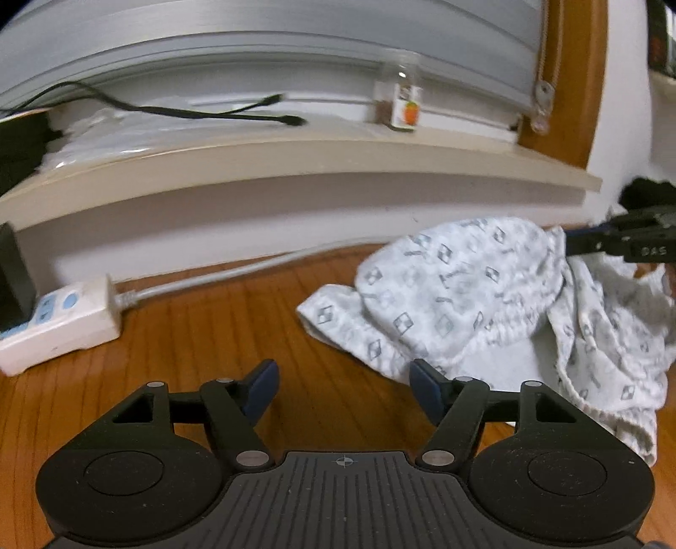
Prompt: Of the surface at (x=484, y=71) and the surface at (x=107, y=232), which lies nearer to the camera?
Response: The surface at (x=107, y=232) is nearer the lens.

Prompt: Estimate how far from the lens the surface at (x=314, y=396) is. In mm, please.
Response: It's roughly 169 millimetres from the lens.

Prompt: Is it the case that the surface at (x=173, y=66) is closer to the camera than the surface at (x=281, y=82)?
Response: Yes

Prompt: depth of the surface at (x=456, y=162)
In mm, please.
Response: Around 261 millimetres.

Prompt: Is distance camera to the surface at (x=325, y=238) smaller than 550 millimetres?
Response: Yes

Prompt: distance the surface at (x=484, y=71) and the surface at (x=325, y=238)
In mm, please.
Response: Around 320 millimetres, point to point.

